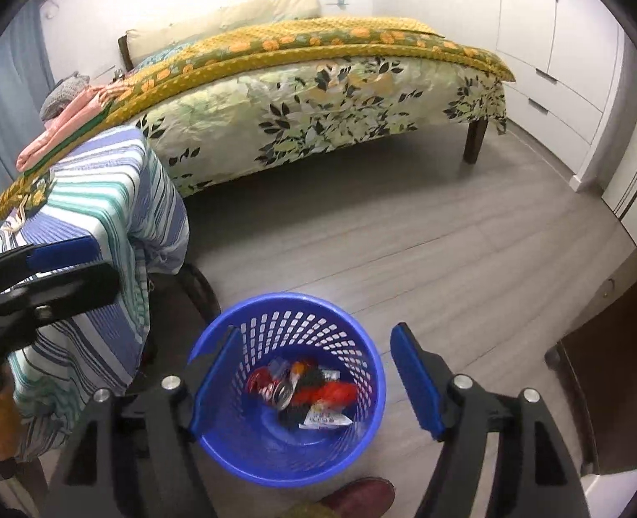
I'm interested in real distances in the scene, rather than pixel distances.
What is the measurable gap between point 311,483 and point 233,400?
0.762ft

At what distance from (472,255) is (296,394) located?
60.0cm

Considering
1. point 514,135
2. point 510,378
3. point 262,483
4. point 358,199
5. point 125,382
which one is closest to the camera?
point 262,483

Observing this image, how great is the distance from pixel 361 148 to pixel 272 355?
2.808ft

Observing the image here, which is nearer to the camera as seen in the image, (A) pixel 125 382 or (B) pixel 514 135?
(A) pixel 125 382

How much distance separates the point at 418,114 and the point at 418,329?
23.32 inches

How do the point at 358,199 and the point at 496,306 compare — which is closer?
the point at 496,306

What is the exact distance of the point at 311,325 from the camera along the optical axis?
15.52 inches

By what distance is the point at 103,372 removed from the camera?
185 millimetres

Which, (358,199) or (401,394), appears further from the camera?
(358,199)

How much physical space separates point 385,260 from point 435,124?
18.53 inches

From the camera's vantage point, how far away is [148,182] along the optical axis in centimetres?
28.1

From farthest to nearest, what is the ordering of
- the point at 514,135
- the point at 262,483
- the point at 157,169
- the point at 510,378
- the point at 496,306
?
the point at 514,135, the point at 496,306, the point at 510,378, the point at 157,169, the point at 262,483

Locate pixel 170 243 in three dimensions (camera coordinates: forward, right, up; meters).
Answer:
(0.433, -0.279, 0.032)

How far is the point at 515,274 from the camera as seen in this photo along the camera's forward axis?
607mm

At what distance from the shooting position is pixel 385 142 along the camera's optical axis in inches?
39.64

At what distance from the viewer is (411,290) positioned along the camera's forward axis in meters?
0.61

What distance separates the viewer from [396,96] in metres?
0.57

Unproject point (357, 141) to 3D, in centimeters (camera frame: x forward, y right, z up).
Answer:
(65.8, 10.8, 32.4)

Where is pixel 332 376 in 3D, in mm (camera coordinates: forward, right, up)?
(459, 28, -224)

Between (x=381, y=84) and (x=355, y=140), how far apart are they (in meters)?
0.18

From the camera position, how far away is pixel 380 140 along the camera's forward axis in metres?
1.01

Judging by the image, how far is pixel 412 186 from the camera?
83.2cm
